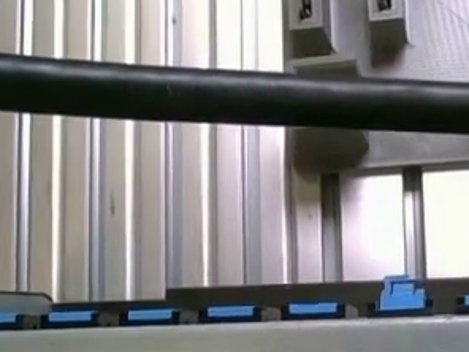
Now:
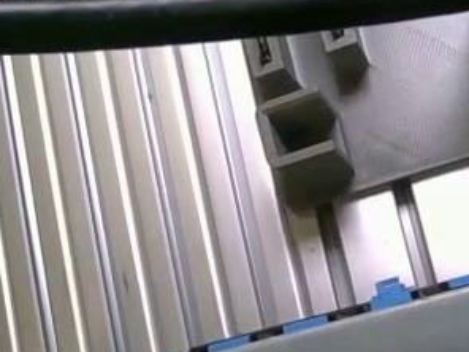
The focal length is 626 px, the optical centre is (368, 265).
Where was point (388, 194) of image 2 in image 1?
[398, 177]
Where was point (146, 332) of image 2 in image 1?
[124, 258]
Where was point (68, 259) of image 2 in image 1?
[57, 169]
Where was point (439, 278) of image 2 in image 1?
[430, 271]
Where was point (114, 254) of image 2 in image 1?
[106, 175]
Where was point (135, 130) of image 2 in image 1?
[152, 52]
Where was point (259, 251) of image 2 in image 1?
[255, 205]
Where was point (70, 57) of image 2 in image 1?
out of view
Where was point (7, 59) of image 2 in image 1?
out of view
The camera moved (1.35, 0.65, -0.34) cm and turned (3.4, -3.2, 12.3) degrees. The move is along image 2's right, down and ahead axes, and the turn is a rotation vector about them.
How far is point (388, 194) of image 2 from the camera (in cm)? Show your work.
Match in image 1: (398, 177)
Lens distortion: small
With the camera's turn undone = (398, 177) rotated by (-3.4, 3.2, -12.3) degrees = (417, 206)
Shift in x = 417 - 388 = 29 px
Pixels from centre = 417 - 368 = 49 px
Depth = (focal length * move right - pixels from centre * move ahead) / shift = (626 * 1.35 - 49 * (-0.34)) / 29 = (845.1 - (-16.66)) / 29 = 861.76 / 29 = 29.7 cm
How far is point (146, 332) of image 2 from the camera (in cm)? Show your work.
Match in image 1: (124, 258)
Lens distortion: small
With the camera's turn undone = (124, 258) rotated by (-3.4, 3.2, -12.3) degrees = (170, 342)
Shift in x = 170 - 146 = 24 px
Pixels from centre = 170 - 368 = -198 px
Depth = (focal length * move right - pixels from centre * move ahead) / shift = (626 * 1.35 - (-198) * (-0.34)) / 24 = (845.1 - 67.32) / 24 = 777.78 / 24 = 32.4 cm
